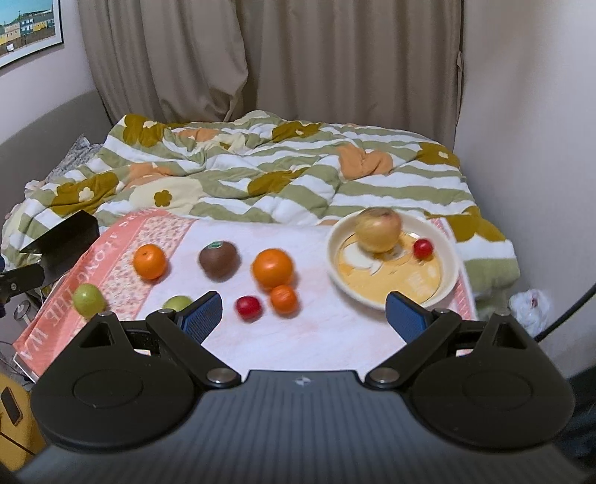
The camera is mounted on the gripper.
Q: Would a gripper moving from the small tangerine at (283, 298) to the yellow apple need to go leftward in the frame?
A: No.
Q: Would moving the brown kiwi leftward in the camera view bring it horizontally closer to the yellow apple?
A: No.
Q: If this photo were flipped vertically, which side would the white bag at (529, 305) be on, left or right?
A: Right.
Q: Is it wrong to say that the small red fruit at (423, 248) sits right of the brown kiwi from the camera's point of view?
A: No.
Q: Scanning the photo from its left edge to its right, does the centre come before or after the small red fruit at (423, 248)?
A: Before.
